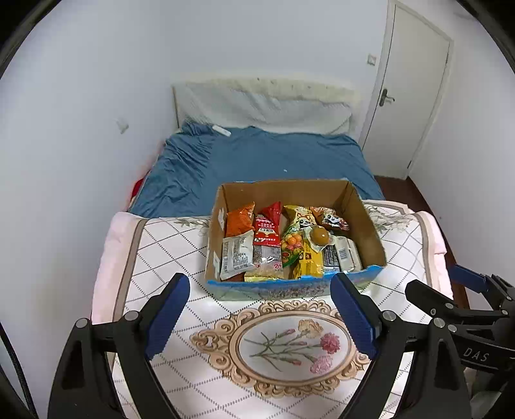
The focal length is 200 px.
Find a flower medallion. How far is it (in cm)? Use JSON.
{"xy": [289, 345], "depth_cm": 32.2}
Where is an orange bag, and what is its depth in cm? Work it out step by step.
Location: (240, 219)
Edges: (225, 220), (253, 220)
Span in pixels = 253 - 225 = 28 px
True span ~ 6.8 cm
Depth = focal length * true span / span in pixels = 200 * 6.8 / 28 = 48.6 cm
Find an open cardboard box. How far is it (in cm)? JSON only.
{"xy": [367, 219], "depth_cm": 39.4}
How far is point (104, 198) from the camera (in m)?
0.72
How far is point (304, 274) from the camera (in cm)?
39.1
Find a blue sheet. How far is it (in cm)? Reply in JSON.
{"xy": [257, 157], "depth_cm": 125.9}
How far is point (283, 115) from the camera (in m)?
1.44
